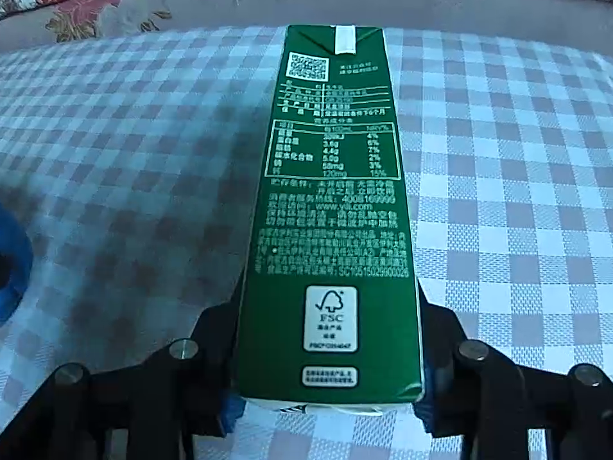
Prompt: How wide do my fingers need to spread to hold the green drink carton (centimeters)?
Response: 3.6 centimeters.

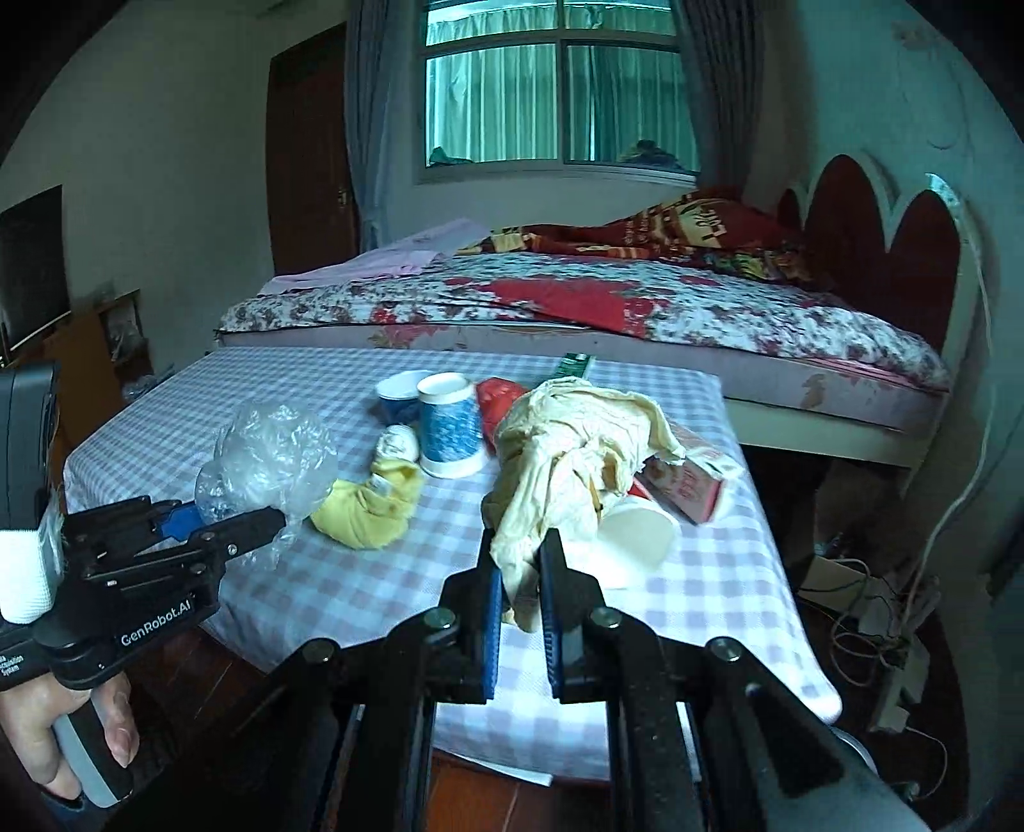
Prompt: How wide do my fingers need to spread to hold the blue paper cup (centimeters)?
Response: 5.9 centimeters.

